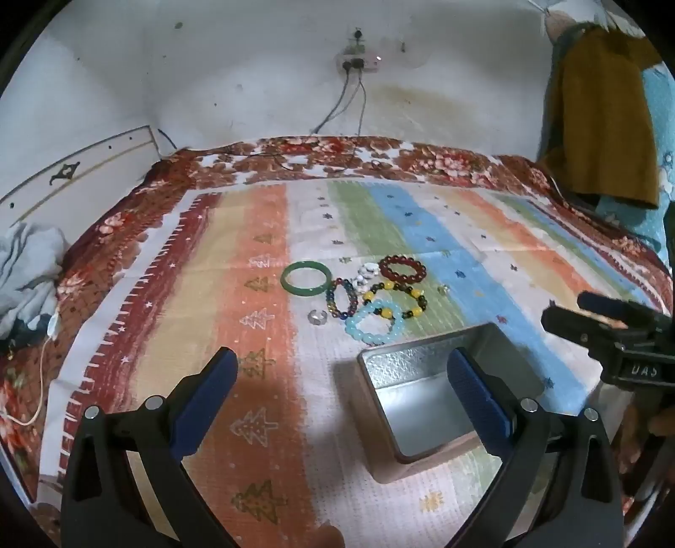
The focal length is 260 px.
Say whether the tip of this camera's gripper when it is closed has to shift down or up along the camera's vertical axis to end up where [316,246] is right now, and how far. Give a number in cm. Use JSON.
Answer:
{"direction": "up", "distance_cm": 9.1}

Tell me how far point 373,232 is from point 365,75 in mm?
893

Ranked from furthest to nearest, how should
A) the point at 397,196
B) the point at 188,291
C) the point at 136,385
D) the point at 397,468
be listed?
the point at 397,196 > the point at 188,291 > the point at 136,385 > the point at 397,468

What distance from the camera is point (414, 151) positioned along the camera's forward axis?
39.14 inches

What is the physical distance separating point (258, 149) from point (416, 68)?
82.2 centimetres

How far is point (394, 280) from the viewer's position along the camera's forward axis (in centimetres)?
38.6

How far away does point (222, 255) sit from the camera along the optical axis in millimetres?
411

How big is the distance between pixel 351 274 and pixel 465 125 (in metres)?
1.186

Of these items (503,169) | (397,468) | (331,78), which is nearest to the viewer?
(397,468)

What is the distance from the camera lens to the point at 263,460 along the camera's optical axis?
0.165m

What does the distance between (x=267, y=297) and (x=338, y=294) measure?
0.097 m

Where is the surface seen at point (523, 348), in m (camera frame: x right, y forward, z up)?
(0.241, 0.273, -0.093)

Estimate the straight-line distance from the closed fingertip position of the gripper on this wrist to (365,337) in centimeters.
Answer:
16.2

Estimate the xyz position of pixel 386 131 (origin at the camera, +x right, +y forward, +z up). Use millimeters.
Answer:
(207, 1059, 685)

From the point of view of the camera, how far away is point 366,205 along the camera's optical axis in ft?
2.029

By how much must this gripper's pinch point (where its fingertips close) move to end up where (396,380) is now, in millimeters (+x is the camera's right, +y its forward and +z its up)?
(52, 99, -62)

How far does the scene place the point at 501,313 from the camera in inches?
13.05

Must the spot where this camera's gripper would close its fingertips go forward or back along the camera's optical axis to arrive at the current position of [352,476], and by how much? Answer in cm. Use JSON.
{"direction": "forward", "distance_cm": 3.3}

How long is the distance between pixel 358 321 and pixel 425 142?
113.8 cm

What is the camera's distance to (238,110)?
916 millimetres

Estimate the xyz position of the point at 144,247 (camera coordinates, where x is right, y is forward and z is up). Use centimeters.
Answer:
(-40.5, 41.9, 6.4)

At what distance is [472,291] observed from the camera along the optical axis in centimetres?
37.0

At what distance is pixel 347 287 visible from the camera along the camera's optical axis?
0.364 meters

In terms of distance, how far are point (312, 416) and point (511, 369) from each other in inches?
7.35

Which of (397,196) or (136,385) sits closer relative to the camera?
(136,385)

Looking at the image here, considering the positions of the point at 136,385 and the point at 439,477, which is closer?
the point at 439,477

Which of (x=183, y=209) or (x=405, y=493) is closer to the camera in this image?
(x=405, y=493)
